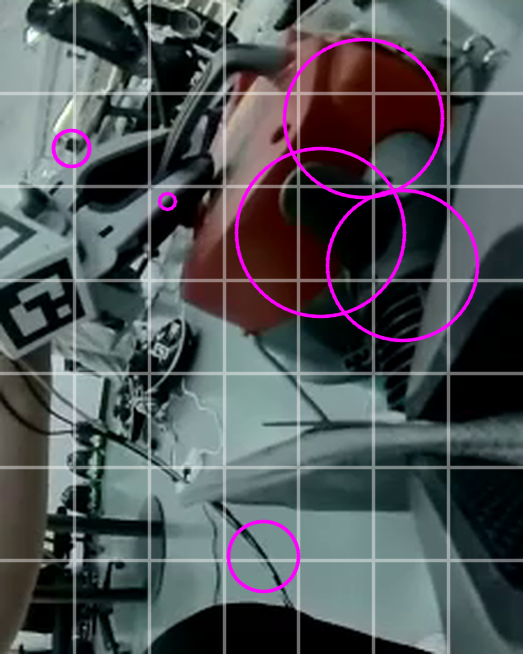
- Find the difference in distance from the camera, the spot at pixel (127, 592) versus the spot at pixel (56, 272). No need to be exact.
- Approximately 42 inches
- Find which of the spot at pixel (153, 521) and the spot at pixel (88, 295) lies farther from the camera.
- The spot at pixel (153, 521)
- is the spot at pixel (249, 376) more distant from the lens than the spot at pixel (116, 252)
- Yep
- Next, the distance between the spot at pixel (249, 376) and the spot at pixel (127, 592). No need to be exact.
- Approximately 51 inches
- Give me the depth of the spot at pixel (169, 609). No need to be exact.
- Approximately 43 inches
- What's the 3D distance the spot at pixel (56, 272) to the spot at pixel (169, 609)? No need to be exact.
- Approximately 59 inches
